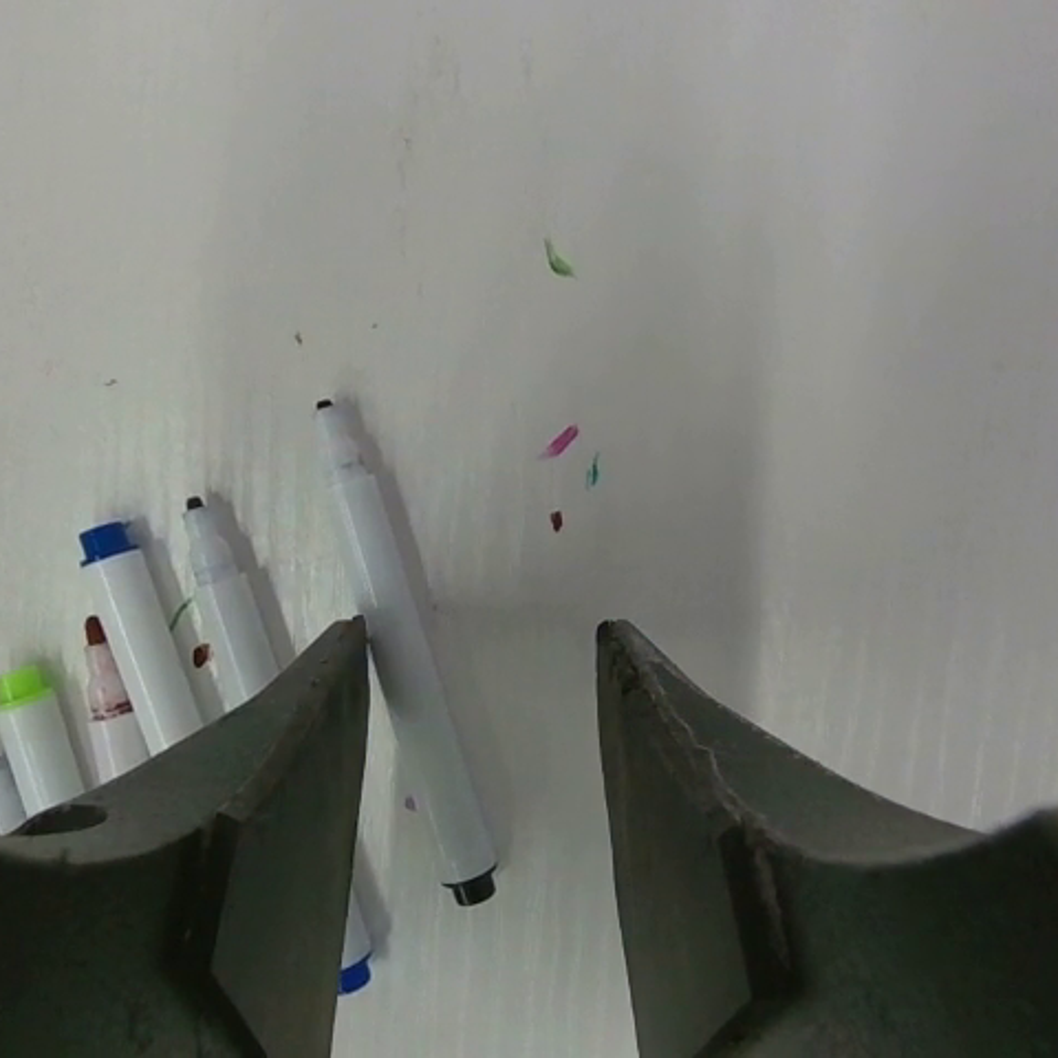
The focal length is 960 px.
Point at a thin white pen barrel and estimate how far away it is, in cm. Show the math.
Location: (389, 600)
Endpoints: (350, 472), (469, 878)
Apparent size = √((469 - 350)² + (878 - 472)²) = 423 px
Actual size ≈ 6.9 cm
Depth = focal length · actual size / apparent size = 960 · 6.9 / 423 = 15.7 cm
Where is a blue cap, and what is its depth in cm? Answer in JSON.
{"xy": [109, 538], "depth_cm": 15.7}
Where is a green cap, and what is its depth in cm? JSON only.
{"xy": [18, 684], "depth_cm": 16.0}
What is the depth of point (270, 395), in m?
0.159
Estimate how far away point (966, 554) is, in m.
0.151
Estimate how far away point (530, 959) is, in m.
0.160
